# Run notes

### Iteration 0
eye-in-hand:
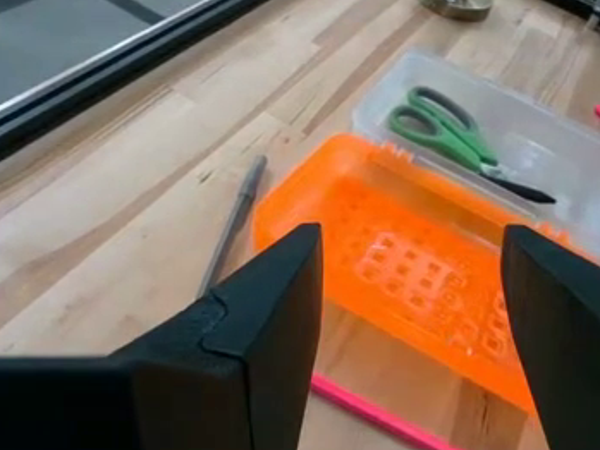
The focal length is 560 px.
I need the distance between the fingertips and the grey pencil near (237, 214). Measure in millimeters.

286


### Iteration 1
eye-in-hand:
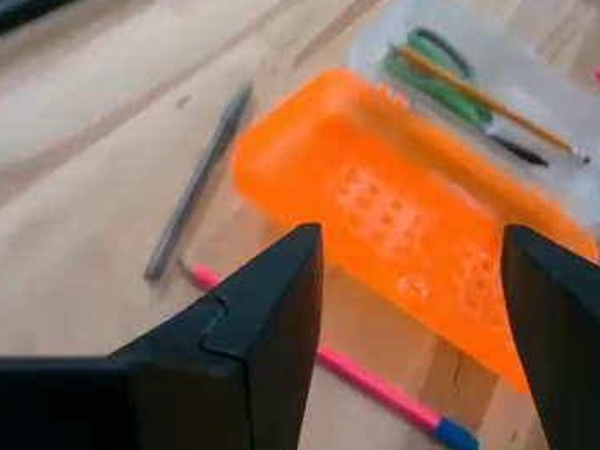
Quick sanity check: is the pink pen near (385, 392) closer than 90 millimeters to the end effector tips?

No


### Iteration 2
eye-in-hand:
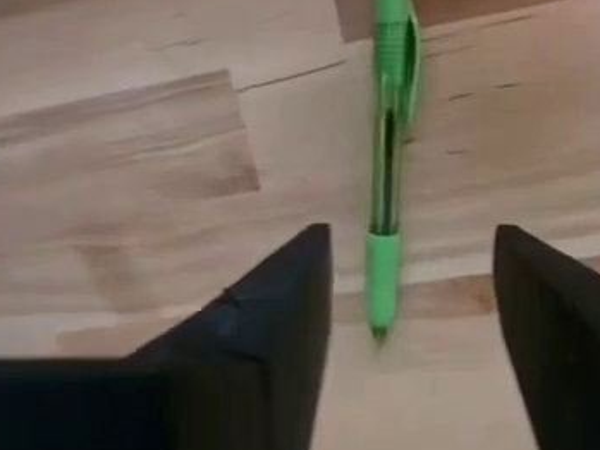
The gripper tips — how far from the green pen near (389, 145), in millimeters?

80


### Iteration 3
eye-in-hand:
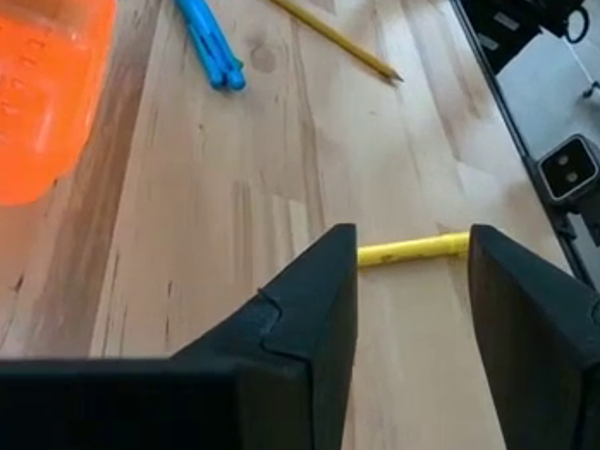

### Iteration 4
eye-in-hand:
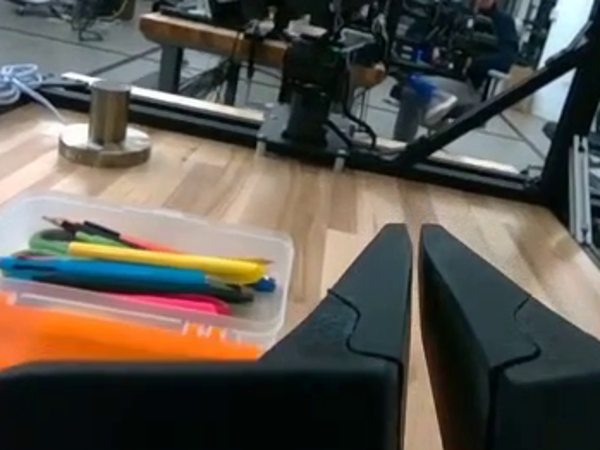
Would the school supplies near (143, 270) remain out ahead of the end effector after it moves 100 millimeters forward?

Yes

